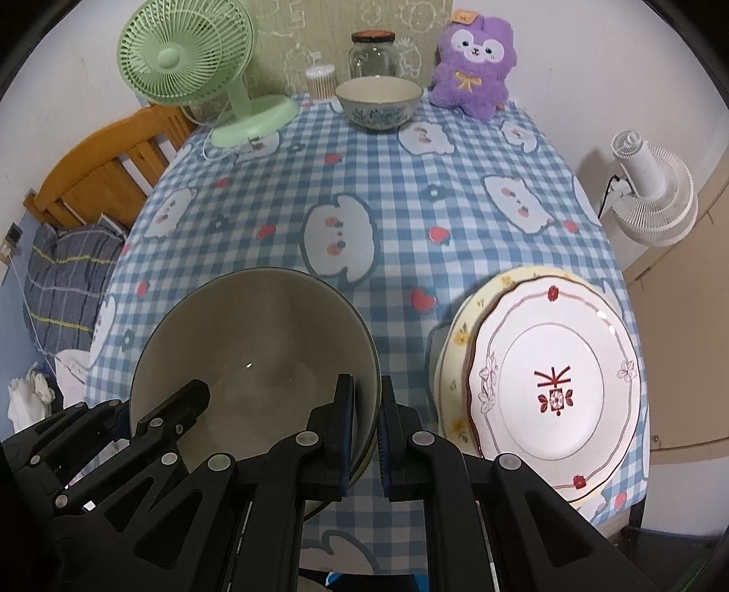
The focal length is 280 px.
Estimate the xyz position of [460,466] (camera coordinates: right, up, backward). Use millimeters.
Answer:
(26, -41, -64)

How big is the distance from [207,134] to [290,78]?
20.3 centimetres

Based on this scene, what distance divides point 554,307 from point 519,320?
0.135 ft

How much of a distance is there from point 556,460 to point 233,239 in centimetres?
38.4

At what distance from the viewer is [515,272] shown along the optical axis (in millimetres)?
209

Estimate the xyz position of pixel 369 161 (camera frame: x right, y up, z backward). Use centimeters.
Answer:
(1.0, 19.8, -32.9)

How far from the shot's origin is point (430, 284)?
254mm

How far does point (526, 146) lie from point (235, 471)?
0.512m

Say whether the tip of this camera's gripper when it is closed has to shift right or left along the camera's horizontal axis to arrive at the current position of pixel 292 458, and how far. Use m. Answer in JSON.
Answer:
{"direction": "left", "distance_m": 0.020}

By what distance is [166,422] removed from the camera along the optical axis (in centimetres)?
9.7

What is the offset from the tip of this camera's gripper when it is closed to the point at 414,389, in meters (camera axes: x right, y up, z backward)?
(0.041, -0.025, -0.090)

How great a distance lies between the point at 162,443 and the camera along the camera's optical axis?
3.42 inches

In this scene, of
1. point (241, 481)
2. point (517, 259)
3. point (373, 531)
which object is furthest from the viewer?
point (517, 259)

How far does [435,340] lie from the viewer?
0.234 m

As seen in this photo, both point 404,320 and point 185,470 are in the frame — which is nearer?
point 185,470

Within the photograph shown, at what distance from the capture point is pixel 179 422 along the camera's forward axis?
0.345ft

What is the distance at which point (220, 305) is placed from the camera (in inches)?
5.53

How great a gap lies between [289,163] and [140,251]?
9.81 inches

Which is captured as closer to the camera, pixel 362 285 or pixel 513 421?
pixel 513 421

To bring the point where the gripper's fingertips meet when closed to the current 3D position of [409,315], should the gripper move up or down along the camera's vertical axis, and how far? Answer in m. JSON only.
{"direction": "up", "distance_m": 0.034}

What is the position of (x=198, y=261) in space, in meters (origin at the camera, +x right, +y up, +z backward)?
(-0.191, 0.061, -0.286)

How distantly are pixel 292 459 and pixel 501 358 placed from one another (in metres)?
0.174

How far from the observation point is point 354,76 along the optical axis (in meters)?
0.353

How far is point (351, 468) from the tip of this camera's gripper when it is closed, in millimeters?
46

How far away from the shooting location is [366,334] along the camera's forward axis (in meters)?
0.110

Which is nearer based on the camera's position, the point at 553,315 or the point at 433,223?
the point at 553,315

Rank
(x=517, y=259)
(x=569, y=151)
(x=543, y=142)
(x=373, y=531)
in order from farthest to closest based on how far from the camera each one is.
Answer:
(x=569, y=151)
(x=543, y=142)
(x=517, y=259)
(x=373, y=531)
